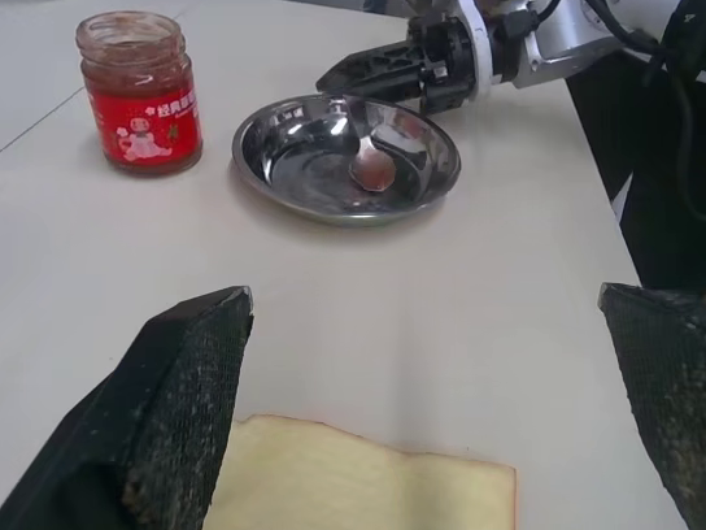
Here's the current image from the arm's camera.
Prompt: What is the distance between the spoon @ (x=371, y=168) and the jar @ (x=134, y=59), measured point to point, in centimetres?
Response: About 14.4 cm

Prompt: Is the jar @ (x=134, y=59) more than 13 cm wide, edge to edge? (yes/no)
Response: No

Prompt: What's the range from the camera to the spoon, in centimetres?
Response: About 32.1 cm

